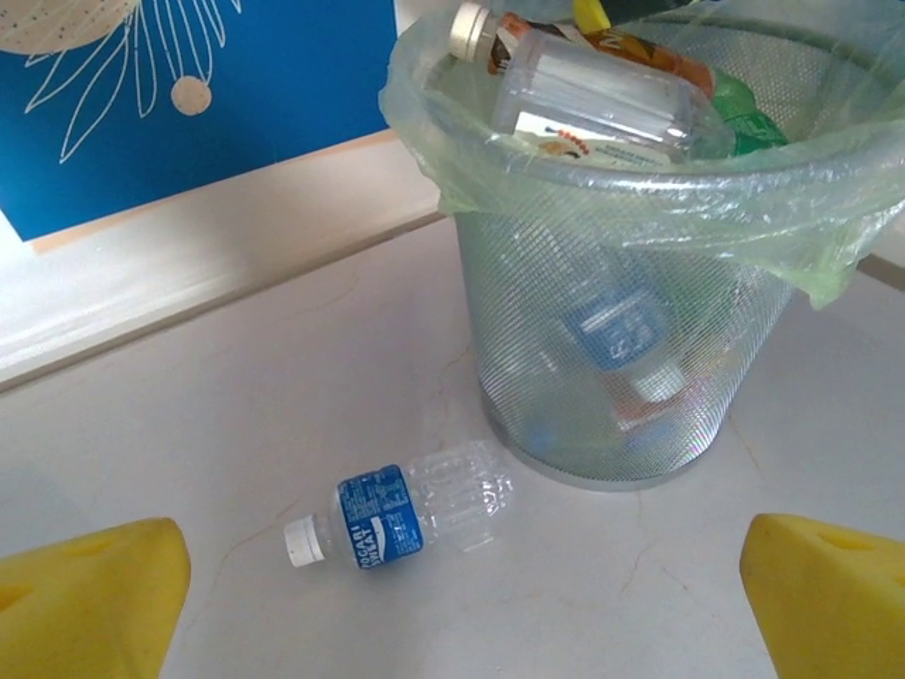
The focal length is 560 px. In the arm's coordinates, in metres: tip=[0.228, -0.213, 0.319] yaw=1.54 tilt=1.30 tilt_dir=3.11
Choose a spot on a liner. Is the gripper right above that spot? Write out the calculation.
Liner: at (792, 227)
Spot straight below the gripper: below the picture
Offset right in the picture ~ 0.147 m
Offset up in the picture ~ 0.168 m
Picture right, in the arm's axes = (cos(yaw), sin(yaw)) = (cos(1.54), sin(1.54)) = (0.031, 1.000)
Picture up, in the arm's axes = (-sin(yaw), cos(yaw)) = (-1.000, 0.031)
Move = offset right * picture right + offset up * picture up = 0.147 * (0.031, 1.000) + 0.168 * (-1.000, 0.031) = (-0.163, 0.152) m
New position = tip + move = (0.228, -0.213) + (-0.163, 0.152) = (0.065, -0.061) m
Distance to move = sqrt((-0.163)**2 + 0.152**2) = 0.223 m
Lined up (within 0.02 m)? 0.223 >= 0.02, so no
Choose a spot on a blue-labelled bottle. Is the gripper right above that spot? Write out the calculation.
Blue-labelled bottle: at (403, 512)
Spot straight below the gripper: below the picture
Offset right in the picture ~ -0.045 m
Offset up in the picture ~ 0.153 m
Picture right, in the arm's axes = (cos(yaw), sin(yaw)) = (cos(1.54), sin(1.54)) = (0.031, 1.000)
Picture up, in the arm's axes = (-sin(yaw), cos(yaw)) = (-1.000, 0.031)
Move = offset right * picture right + offset up * picture up = -0.045 * (0.031, 1.000) + 0.153 * (-1.000, 0.031) = (-0.154, -0.040) m
New position = tip + move = (0.228, -0.213) + (-0.154, -0.040) = (0.074, -0.253) m
Distance to move = sqrt((-0.154)**2 + (-0.040)**2) = 0.159 m
Lined up (within 0.02 m)? 0.159 >= 0.02, so no
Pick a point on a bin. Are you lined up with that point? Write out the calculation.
Bin: at (523, 326)
Spot straight below the gripper: below the picture
Offset right in the picture ~ 0.037 m
Offset up in the picture ~ 0.223 m
Picture right, in the arm's axes = (cos(yaw), sin(yaw)) = (cos(1.54), sin(1.54)) = (0.031, 1.000)
Picture up, in the arm's axes = (-sin(yaw), cos(yaw)) = (-1.000, 0.031)
Move = offset right * picture right + offset up * picture up = 0.037 * (0.031, 1.000) + 0.223 * (-1.000, 0.031) = (-0.222, 0.044) m
New position = tip + move = (0.228, -0.213) + (-0.222, 0.044) = (0.006, -0.169) m
Distance to move = sqrt((-0.222)**2 + 0.044**2) = 0.226 m
Lined up (within 0.02 m)? 0.226 >= 0.02, so no
